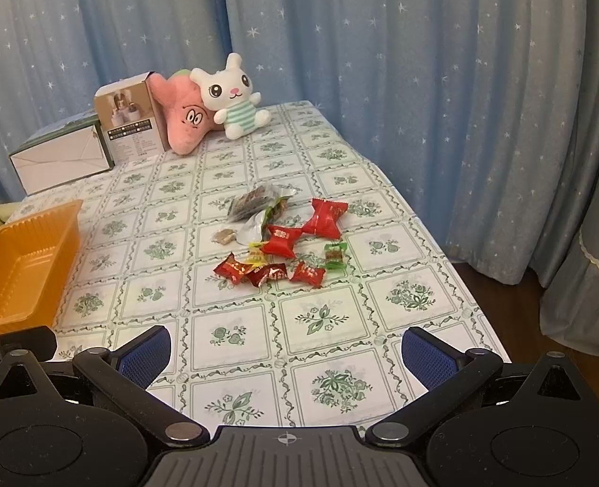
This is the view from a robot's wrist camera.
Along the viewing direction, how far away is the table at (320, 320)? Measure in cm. 37.4
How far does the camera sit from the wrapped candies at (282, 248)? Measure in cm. 43.7
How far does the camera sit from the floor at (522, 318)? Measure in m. 1.188
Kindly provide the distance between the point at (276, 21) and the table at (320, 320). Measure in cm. 77.5
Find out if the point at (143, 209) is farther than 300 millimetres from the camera yes
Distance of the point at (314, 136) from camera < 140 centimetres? yes
